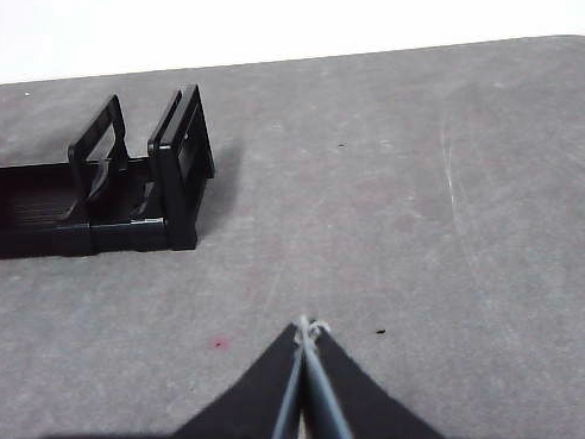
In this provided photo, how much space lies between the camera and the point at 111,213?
40.2 centimetres

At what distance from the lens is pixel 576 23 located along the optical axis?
0.711 meters

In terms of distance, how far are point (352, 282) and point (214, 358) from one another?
0.096 meters

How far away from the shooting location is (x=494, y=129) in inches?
19.56

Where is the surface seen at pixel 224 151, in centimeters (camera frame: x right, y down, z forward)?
(-6.4, -6.4, 50.7)

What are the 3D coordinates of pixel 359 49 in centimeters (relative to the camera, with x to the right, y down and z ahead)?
(9.2, -23.2, 73.5)

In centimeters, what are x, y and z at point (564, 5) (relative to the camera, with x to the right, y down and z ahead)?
(35.5, -28.0, 70.0)

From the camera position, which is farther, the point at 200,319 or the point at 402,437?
the point at 200,319

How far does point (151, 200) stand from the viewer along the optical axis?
0.382 m

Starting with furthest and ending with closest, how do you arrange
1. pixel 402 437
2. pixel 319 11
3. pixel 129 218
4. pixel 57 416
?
pixel 319 11 → pixel 129 218 → pixel 57 416 → pixel 402 437

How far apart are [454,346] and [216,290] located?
0.145 metres

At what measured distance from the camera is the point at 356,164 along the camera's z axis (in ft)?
1.517

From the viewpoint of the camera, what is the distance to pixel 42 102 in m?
0.663

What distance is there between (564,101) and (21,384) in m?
0.524

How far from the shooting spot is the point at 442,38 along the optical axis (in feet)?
2.381

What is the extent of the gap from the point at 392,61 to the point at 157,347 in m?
0.528

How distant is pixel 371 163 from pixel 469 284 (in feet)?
0.563

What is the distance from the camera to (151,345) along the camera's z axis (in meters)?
0.296

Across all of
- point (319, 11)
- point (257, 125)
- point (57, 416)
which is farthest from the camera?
point (319, 11)

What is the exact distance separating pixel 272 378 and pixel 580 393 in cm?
20.9

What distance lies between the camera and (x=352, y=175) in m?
0.446

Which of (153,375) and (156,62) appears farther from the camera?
(156,62)

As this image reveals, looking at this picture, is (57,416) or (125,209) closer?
(57,416)
